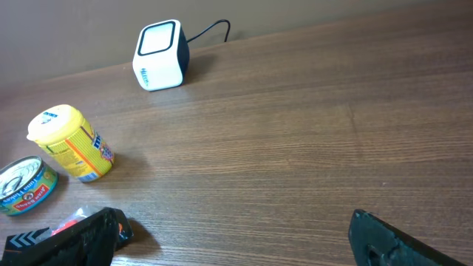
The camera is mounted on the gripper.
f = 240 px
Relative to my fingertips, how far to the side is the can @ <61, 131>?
Close to 192 mm left.

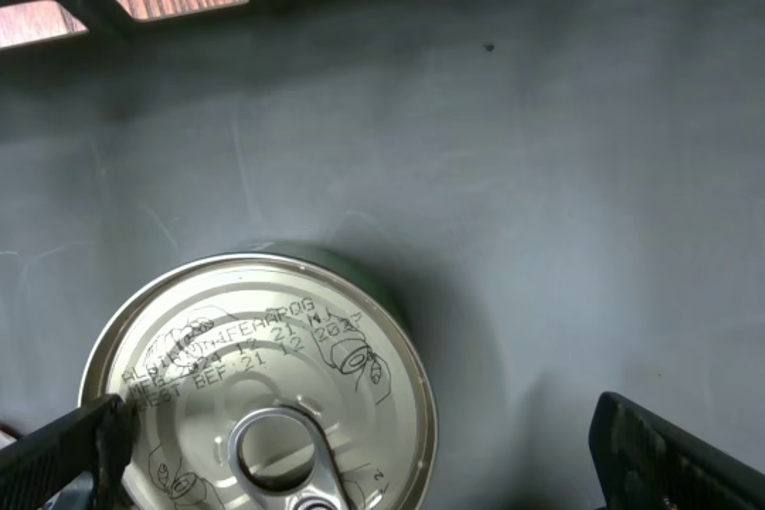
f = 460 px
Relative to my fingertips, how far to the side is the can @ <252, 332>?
Close to 22 mm left.

